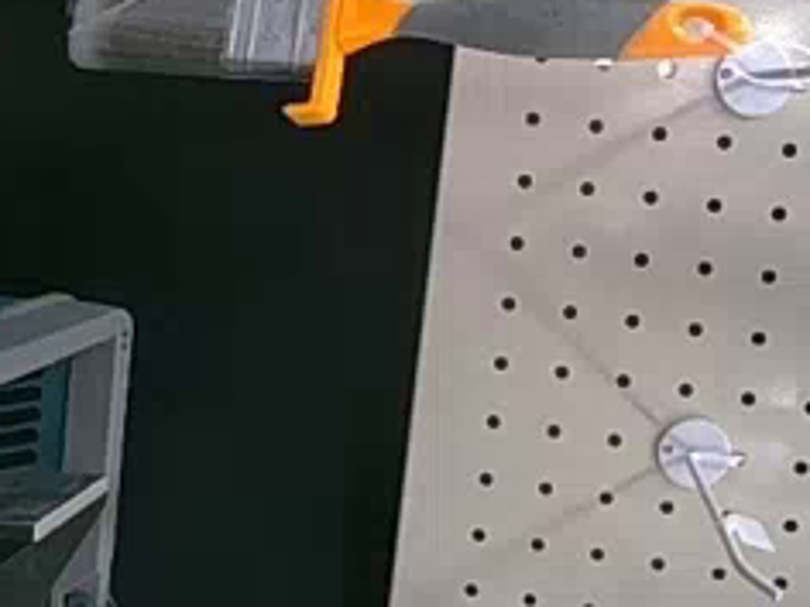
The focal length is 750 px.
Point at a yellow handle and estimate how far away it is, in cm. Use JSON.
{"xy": [695, 29], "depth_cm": 24.7}
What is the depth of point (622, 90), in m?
0.337
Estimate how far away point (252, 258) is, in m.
0.378
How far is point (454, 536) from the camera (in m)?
0.363
